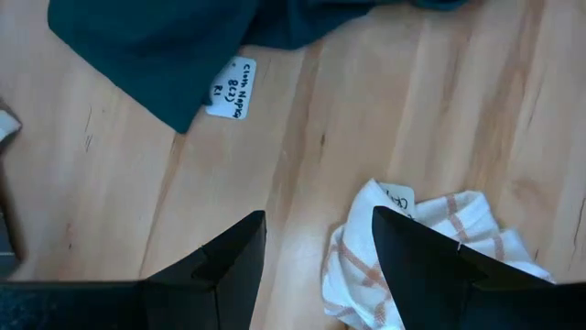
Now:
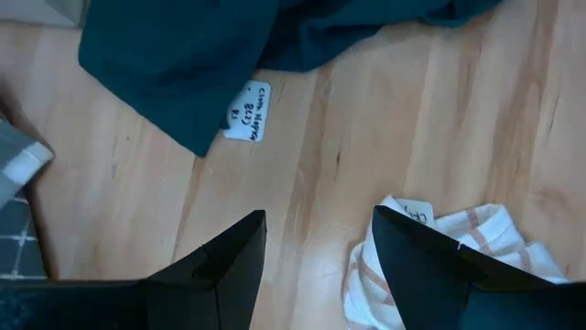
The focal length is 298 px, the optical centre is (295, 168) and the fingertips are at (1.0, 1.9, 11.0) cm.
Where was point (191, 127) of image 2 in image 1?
[172, 102]
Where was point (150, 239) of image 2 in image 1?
[126, 216]
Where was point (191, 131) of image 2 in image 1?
[172, 106]
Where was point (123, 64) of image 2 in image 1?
[97, 30]
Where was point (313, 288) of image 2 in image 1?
[292, 269]
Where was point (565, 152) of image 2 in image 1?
[542, 143]
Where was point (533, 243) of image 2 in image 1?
[507, 230]
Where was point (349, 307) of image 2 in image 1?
[327, 288]
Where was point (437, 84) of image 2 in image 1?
[424, 69]
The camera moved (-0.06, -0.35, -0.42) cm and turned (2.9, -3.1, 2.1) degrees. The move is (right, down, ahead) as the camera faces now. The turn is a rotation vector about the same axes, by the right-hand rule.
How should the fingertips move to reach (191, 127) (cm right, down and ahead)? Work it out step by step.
Match in image 1: (172, 102)
Lens distortion: small
Without the rotation = (172, 102) rotated by (-2.9, 3.1, -2.1) degrees = (190, 123)
Disparity in y = 123 - 127 = -4 px, too small to triangulate
Depth ≈ 24.3 cm
Right of the camera = (x - centre x) * depth / focal length = (191 - 295) * 24.3 / 298 = -8.5 cm
Down from the camera = (y - centre y) * depth / focal length = (127 - 168) * 24.3 / 298 = -3.3 cm
Offset = (right, down, depth) - fingertips = (-8.5, -3.3, 24.3) - (1.0, 1.9, 11.0) = (-9.5, -5.2, 13.3) cm
Between the fingers? no
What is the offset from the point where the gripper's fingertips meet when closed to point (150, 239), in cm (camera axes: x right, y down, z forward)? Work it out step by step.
Match in image 1: (126, 216)
Lens distortion: small
Without the rotation = (126, 216) rotated by (-2.9, 3.1, -2.1) degrees = (147, 236)
Disparity in x = 147 - 150 = -3 px, too small to triangulate
Depth ≈ 24.8 cm
Right of the camera ≈ -12.2 cm
Down from the camera ≈ 6.0 cm
Offset = (right, down, depth) - fingertips = (-12.2, 6.0, 24.8) - (1.0, 1.9, 11.0) = (-13.2, 4.1, 13.8) cm
Between the fingers? no
